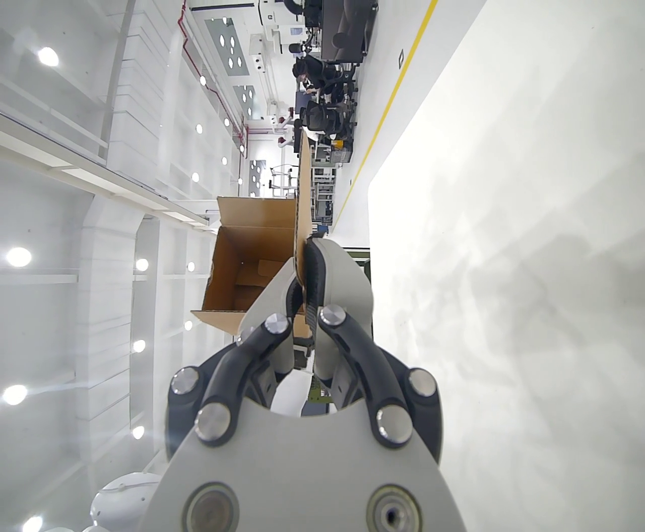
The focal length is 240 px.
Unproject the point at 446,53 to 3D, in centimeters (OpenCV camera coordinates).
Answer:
(60.3, -94.5, 109.3)

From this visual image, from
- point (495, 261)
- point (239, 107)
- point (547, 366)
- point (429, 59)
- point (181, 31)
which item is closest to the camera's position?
point (547, 366)

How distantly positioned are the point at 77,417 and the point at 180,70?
5.627 meters

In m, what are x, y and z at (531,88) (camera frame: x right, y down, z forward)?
(0.162, -0.125, 0.171)

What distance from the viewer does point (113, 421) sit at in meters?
2.949

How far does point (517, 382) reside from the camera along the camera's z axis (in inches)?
7.46

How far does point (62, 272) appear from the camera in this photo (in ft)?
8.947

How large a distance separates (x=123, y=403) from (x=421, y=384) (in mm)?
4652

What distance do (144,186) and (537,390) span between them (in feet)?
14.908

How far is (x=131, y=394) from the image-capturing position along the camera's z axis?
3.363 metres

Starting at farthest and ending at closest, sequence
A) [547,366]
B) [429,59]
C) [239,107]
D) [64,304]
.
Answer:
[239,107] > [64,304] > [429,59] > [547,366]

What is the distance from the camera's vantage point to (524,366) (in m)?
0.183

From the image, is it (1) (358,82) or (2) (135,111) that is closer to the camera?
(1) (358,82)

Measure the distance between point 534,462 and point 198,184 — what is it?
526.6 cm

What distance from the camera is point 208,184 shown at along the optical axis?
490.5cm

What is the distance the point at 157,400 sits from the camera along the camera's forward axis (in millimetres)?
3613

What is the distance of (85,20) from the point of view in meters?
2.704

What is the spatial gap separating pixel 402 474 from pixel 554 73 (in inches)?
9.68

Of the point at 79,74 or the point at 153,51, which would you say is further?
the point at 153,51

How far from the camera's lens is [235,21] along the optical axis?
14.648 feet

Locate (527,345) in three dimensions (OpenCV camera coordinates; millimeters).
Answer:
(165, 76, 181)

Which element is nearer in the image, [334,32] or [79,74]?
[334,32]

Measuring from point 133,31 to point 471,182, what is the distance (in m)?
5.335
